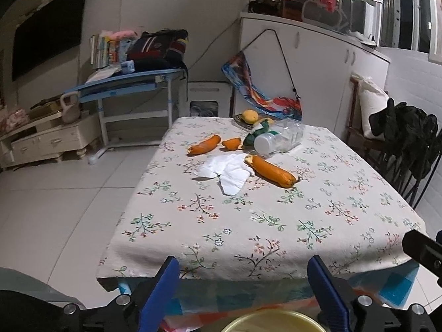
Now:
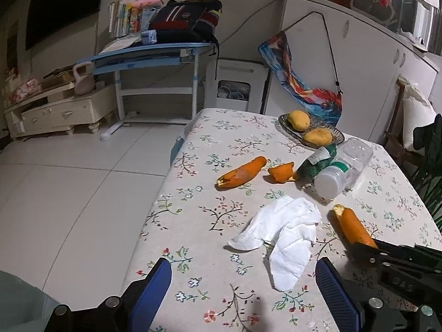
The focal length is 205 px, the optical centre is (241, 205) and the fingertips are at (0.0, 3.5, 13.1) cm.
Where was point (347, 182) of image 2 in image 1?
[279, 143]
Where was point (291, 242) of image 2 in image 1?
[233, 169]
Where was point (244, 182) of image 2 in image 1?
[206, 151]
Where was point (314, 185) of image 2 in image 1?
[255, 148]
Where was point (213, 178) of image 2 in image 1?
[186, 151]
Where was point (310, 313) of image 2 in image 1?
[250, 205]
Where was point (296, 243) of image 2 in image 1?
[237, 170]
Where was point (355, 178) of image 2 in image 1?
[288, 143]
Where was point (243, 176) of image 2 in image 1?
[204, 146]
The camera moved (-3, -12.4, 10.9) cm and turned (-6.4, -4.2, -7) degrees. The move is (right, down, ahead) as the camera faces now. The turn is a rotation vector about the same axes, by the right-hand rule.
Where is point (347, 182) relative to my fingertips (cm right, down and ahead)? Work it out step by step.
Match in image 1: (279, 143)
Lens distortion: noticeable, but triangulation still works here
With the camera's turn undone = (279, 143) rotated by (6.4, 4.2, 7) degrees = (306, 122)
Disparity in y = 122 - 182 = -60 px
Pixels from centre = 122 - 205 = -83 px
Depth = (focal length · move down - pixels from centre · move ahead) / disparity = (205 · (-12.4) - (-83) · 10.9) / (-60) = (-2542 - (-904.7)) / (-60) = -1637.3 / (-60) = 27.3 cm
Right of the camera ≈ 15.6 cm
Down from the camera ≈ -3.4 cm
From the fingertips = (right, down, depth) - fingertips = (15.6, -3.4, 27.3) - (0.0, 3.5, 13.1) = (15.6, -6.9, 14.2) cm
Would the fingertips close on that exact spot? no
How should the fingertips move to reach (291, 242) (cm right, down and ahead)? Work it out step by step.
Match in image 1: (233, 169)
Lens distortion: small
With the camera's turn undone = (233, 169) rotated by (6.4, 4.2, 7) degrees = (254, 145)
Disparity in y = 145 - 242 = -97 px
Pixels from centre = 145 - 205 = -60 px
Depth = (focal length · move down - pixels from centre · move ahead) / disparity = (205 · (-12.4) - (-60) · 10.9) / (-97) = (-2542 - (-654)) / (-97) = -1888 / (-97) = 19.5 cm
Right of the camera ≈ 4.9 cm
Down from the camera ≈ 3.7 cm
From the fingertips = (right, down, depth) - fingertips = (4.9, 3.7, 19.5) - (0.0, 3.5, 13.1) = (4.9, 0.2, 6.4) cm
Would the fingertips close on that exact spot? no
